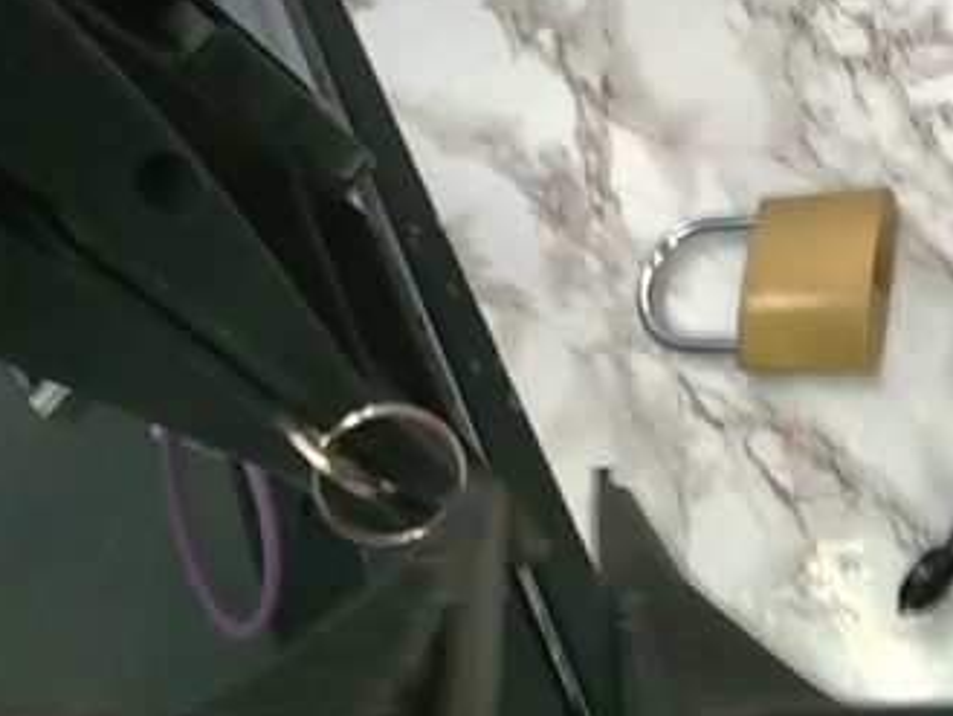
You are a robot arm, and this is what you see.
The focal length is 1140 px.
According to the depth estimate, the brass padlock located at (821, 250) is 16 inches from the camera.
